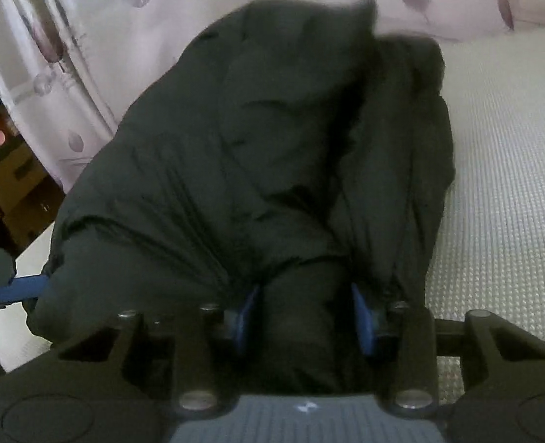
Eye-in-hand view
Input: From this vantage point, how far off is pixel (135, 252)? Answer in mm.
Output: 166
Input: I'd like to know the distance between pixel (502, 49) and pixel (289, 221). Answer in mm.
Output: 411
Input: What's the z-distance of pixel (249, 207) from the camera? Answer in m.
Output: 0.167
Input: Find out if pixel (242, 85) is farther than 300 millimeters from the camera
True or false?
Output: False.
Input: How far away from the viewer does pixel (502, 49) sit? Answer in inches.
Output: 14.3
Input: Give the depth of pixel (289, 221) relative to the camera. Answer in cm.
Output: 15.5
